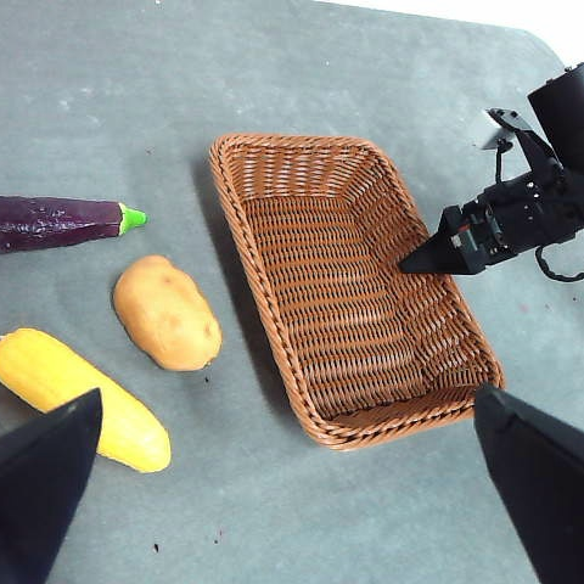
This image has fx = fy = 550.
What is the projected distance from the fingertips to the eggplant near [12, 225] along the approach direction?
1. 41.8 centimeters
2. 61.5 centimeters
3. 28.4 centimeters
3

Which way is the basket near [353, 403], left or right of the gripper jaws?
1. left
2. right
2

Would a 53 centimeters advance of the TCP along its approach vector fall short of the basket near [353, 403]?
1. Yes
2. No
2

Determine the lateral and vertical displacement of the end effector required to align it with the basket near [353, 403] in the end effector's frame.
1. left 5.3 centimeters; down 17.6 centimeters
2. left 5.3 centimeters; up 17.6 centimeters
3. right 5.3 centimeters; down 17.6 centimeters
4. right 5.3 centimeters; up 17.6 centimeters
3

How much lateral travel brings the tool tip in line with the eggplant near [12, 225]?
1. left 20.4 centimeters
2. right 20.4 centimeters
1

